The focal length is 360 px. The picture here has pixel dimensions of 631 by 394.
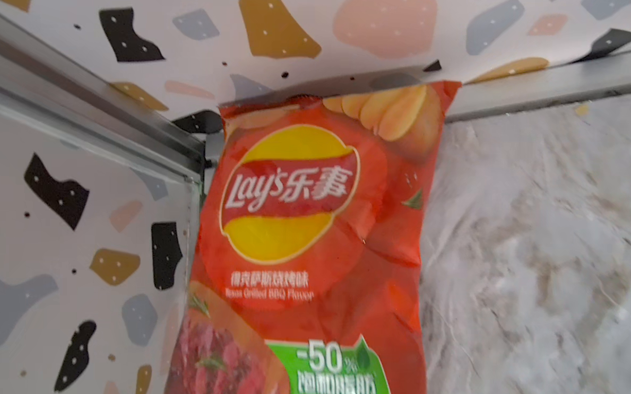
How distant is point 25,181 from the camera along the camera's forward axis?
9.73 inches

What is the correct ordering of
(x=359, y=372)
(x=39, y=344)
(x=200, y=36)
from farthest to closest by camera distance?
1. (x=39, y=344)
2. (x=200, y=36)
3. (x=359, y=372)

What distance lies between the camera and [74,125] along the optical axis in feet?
0.886

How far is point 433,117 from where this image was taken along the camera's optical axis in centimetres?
20.4

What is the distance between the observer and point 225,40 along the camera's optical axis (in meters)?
0.217

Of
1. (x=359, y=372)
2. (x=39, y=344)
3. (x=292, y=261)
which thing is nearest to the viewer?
(x=359, y=372)

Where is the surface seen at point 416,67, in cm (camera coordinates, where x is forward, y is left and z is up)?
(23.2, -6.6, 7.7)

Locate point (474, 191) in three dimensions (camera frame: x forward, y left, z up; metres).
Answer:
(0.218, -0.100, 0.002)

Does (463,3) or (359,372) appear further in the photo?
(463,3)

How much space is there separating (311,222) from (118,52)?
0.153m

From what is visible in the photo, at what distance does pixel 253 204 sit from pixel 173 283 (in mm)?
185

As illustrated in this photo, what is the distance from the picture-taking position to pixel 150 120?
303 millimetres

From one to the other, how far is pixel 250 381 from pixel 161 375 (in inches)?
7.44

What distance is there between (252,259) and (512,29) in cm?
18.8

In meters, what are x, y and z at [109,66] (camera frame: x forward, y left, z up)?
(0.242, 0.127, 0.075)

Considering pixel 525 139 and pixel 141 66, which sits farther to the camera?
pixel 141 66

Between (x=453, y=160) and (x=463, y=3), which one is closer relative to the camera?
(x=463, y=3)

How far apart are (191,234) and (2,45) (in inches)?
7.60

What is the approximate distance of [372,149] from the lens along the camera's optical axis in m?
0.195

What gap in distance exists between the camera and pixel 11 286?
23.1 centimetres

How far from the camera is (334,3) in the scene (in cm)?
18.9

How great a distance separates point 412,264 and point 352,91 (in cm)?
12.9

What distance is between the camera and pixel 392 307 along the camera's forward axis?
0.169 meters
